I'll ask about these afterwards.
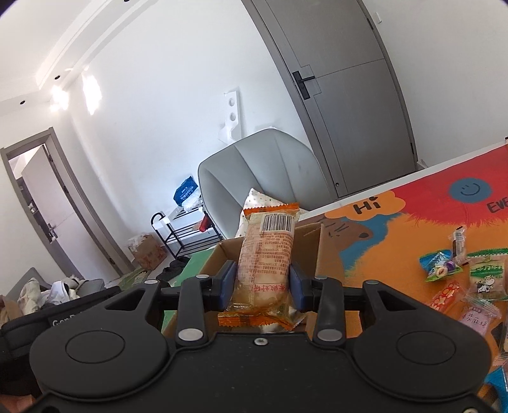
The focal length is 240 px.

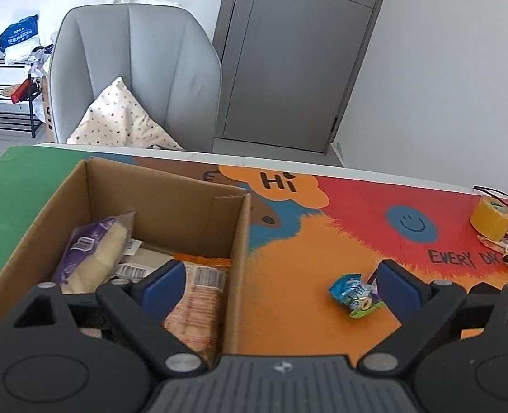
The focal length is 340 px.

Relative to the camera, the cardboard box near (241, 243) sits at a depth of 24.0 cm.
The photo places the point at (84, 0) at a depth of 138.0 cm.
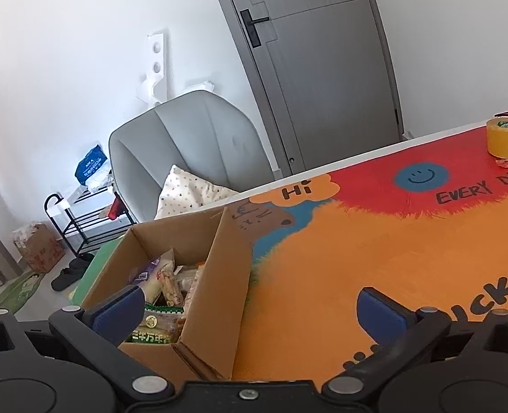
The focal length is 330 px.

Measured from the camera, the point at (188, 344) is 24.5 cm away.
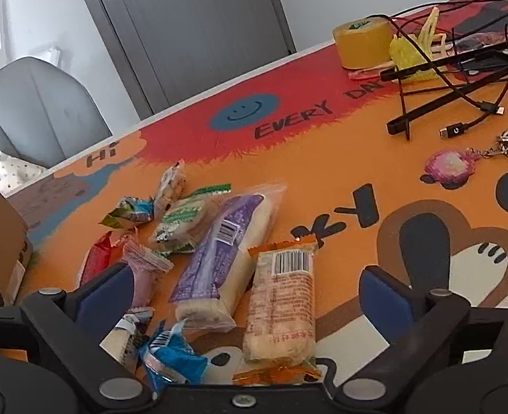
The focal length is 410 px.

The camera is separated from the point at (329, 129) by 41.2 cm.
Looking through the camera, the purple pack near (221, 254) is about 27.4 cm away.
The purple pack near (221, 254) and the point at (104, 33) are 179.2 cm apart.
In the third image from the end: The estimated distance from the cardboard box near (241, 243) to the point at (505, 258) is 46.0 cm.
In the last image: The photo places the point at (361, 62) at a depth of 49.0 cm.
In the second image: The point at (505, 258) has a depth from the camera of 42.9 cm.
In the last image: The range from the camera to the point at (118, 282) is 12.5 cm.
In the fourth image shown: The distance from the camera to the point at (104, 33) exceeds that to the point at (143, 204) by 133.0 cm.
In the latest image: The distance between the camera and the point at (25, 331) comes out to 8.1 cm.
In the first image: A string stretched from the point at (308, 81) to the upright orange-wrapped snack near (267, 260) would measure 176.0 cm.
